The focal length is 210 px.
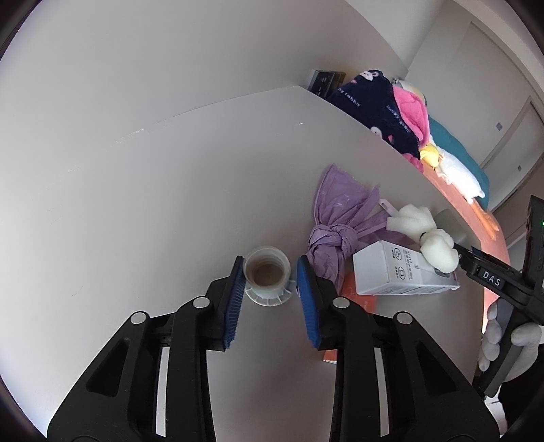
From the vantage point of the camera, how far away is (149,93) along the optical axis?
0.148 m

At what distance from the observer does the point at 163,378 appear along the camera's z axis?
0.076m

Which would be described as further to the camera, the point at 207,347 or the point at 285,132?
the point at 285,132

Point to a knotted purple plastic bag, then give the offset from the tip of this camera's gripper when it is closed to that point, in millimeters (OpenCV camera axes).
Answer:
[335, 228], offset (45, -26, 12)

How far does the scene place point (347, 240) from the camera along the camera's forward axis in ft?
0.447

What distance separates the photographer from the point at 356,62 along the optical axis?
0.457 metres

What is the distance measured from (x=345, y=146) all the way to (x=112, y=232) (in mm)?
271

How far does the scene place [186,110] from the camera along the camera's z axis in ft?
0.669

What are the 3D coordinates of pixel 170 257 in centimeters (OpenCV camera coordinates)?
(-6.3, 2.6, 11.8)

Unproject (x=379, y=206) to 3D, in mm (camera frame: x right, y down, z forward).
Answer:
(113, -10, 201)

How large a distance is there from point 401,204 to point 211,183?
0.216 m

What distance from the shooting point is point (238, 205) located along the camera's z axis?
6.07 inches

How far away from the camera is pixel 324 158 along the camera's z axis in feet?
0.729

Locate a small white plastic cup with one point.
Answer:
(268, 277)

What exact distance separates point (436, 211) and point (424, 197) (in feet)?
0.102

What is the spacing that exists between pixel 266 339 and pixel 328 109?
0.345 meters

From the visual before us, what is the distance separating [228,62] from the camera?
193mm

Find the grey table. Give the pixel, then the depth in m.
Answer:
(153, 204), 0.134 m

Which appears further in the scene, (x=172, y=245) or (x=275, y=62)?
(x=275, y=62)

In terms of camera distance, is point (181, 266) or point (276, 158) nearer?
point (181, 266)

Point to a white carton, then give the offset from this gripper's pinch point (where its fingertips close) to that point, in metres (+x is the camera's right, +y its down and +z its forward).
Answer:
(398, 272), offset (0.071, -0.003, -0.031)
